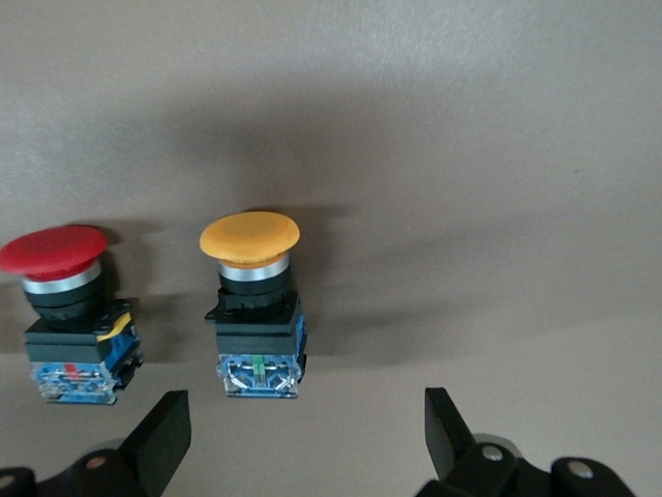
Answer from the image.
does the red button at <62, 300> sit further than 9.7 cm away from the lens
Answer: yep
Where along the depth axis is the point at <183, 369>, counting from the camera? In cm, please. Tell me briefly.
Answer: 21.3 cm or so.
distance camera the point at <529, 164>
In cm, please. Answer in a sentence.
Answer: Its depth is about 16.6 cm.
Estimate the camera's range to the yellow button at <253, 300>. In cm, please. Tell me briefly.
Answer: 16.4 cm.
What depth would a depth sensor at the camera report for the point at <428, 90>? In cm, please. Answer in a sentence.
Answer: The depth is 15.7 cm.
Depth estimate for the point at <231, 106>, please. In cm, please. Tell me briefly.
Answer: About 16.2 cm.
